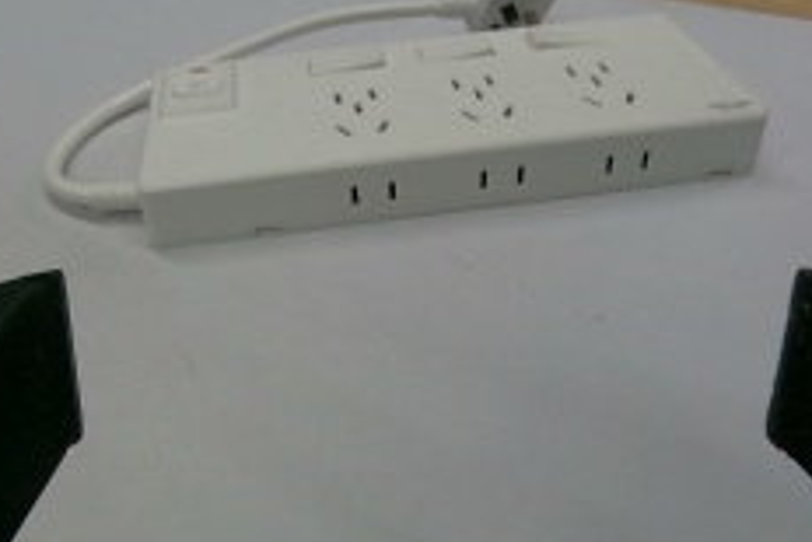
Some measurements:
**How far back from the lens is the power strip? In cm, please. Roughly is fine.**
26

**Before I go further, how long is the power strip? In cm, please. Roughly is fine.**
21

